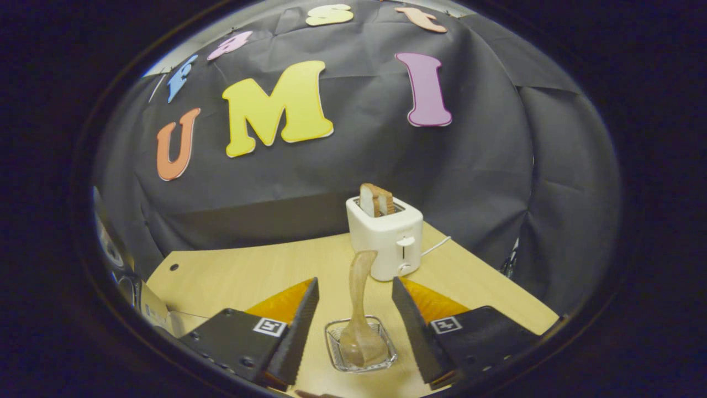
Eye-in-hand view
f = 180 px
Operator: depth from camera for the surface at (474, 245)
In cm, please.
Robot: Depth: 59.2 cm.
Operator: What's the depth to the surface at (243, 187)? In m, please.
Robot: It's 0.493 m away.
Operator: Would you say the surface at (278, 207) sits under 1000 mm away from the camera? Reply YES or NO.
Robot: YES
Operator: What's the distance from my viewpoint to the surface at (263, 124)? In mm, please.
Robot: That's 427 mm.
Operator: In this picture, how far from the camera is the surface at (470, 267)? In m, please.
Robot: It's 0.348 m away.
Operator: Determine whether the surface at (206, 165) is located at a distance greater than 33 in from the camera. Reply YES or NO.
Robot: NO
